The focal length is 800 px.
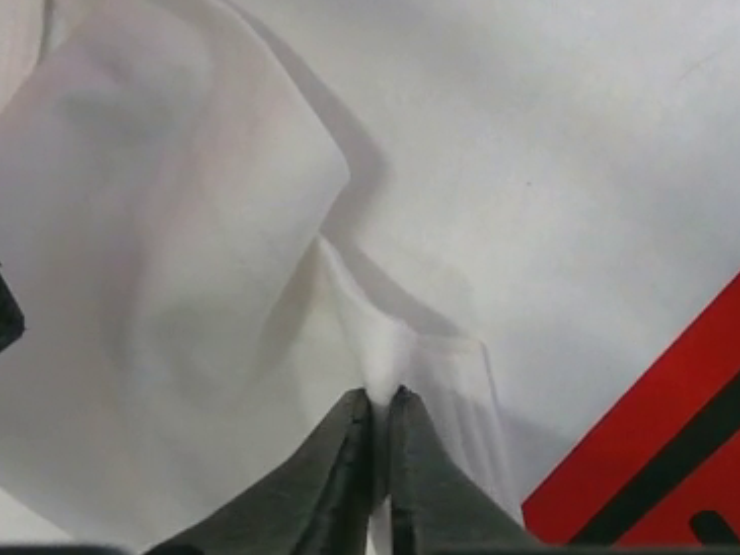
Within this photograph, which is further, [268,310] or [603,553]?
[268,310]

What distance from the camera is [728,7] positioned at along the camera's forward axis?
12.4cm

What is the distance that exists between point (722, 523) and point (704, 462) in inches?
0.47

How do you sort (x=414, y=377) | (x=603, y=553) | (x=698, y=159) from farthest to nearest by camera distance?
(x=414, y=377), (x=698, y=159), (x=603, y=553)

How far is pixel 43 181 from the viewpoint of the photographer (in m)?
0.15

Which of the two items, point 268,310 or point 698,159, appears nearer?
point 698,159

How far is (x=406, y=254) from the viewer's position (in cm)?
15.3

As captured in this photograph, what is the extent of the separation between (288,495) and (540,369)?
68mm

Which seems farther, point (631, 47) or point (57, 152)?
point (57, 152)

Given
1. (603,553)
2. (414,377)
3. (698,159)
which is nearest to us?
(603,553)

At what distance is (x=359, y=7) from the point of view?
0.485 feet

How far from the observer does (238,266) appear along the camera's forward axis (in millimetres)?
152

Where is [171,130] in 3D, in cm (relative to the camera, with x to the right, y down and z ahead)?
(-3.8, -2.8, 15.8)

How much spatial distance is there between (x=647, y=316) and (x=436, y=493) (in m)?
0.06

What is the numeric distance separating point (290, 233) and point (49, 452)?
6.9cm

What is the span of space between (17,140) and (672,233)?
120 mm

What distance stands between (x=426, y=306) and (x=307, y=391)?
0.100 ft

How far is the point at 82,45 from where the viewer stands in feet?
0.52

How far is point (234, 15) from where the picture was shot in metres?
0.15

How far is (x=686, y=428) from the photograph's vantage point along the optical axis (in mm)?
138

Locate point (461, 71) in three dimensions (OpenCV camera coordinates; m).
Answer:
(0.016, -0.036, 0.143)

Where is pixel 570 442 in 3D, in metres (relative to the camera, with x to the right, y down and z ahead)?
(0.038, 0.031, 0.147)

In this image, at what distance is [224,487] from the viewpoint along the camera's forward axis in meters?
0.17
